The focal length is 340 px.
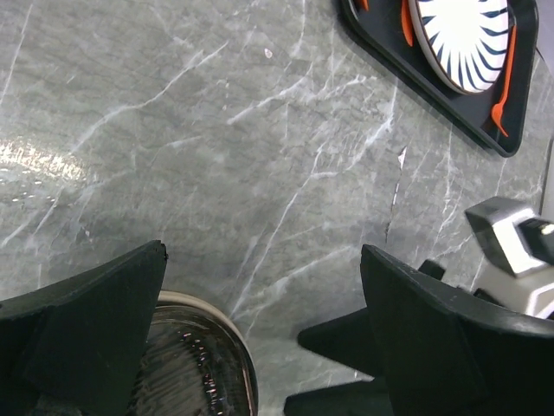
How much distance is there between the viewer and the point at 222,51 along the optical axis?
0.237 meters

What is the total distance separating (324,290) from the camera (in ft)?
0.965

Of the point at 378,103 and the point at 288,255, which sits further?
the point at 378,103

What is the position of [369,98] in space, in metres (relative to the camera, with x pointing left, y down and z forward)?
(-0.089, -0.106, 0.320)

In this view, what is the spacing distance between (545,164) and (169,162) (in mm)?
628

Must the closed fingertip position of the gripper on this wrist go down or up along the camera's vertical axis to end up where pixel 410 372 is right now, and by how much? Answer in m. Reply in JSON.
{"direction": "down", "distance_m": 0.027}

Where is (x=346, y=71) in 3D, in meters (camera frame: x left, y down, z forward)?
(-0.064, -0.124, 0.303)

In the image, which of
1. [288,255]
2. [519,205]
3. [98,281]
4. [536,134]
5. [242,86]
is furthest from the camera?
[536,134]

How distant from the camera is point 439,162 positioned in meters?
0.387

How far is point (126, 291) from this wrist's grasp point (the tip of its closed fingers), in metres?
0.059

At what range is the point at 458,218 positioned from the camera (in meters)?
0.414

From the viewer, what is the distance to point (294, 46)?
0.271 meters

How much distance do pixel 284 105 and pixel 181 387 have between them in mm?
212

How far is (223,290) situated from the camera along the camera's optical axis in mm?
242

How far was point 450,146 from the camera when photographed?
40.0cm

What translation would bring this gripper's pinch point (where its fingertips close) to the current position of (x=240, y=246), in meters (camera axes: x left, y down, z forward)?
(0.020, 0.009, 0.099)

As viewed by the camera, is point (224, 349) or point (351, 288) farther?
point (351, 288)

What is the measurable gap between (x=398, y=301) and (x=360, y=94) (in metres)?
0.254

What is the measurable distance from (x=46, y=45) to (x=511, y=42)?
1.841 feet

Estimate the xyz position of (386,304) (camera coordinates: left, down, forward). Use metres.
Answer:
(-0.037, 0.031, 0.113)

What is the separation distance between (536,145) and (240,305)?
1.836 ft

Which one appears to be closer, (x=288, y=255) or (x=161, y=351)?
(x=161, y=351)

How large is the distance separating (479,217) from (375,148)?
0.427 ft

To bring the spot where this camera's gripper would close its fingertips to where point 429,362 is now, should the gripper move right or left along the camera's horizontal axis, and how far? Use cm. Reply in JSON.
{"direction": "right", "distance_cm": 4.3}

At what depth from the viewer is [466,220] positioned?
1.387 ft

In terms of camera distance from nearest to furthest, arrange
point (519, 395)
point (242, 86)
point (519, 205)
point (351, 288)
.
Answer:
point (519, 395) < point (519, 205) < point (242, 86) < point (351, 288)

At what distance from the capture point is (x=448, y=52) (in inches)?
14.83
